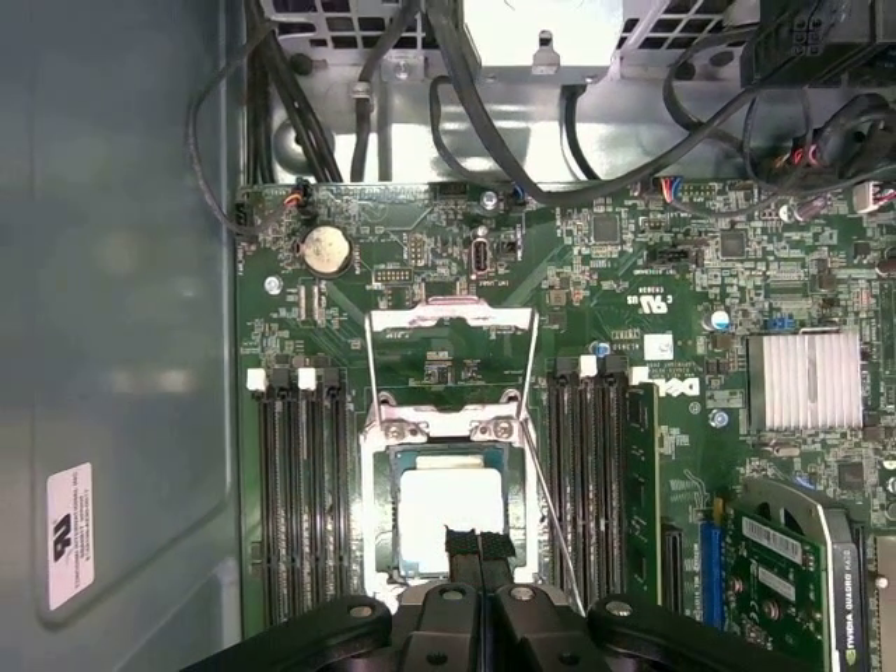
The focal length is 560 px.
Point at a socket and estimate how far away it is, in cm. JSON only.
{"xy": [375, 521], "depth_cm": 24.1}
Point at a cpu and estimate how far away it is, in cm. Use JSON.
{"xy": [448, 504], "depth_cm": 23.6}
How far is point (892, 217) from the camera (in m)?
0.25
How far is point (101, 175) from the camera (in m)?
0.15
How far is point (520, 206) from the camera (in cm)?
24.8
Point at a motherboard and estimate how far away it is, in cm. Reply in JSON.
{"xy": [420, 266], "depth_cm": 24.6}
